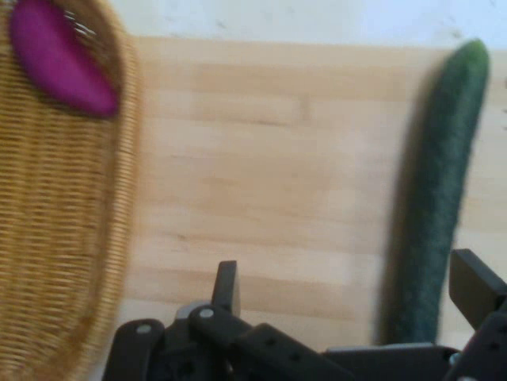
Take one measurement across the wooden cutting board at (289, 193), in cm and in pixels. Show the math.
Physical size ~ 19.8 cm
Opposite edges: (138, 185), (398, 200)
Size in pixels = sqrt((398 - 138)**2 + (200 - 185)**2) = 260 px
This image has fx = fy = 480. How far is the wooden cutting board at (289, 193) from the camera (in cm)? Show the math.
Distance = focal length * physical size / size in pixels = 480 * 19.8 / 260 = 36.6 cm
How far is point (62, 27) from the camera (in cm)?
37.2
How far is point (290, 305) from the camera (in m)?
0.350
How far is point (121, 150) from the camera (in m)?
0.356
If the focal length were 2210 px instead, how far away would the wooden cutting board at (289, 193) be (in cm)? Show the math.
Distance = focal length * physical size / size in pixels = 2210 * 19.8 / 260 = 168.3 cm
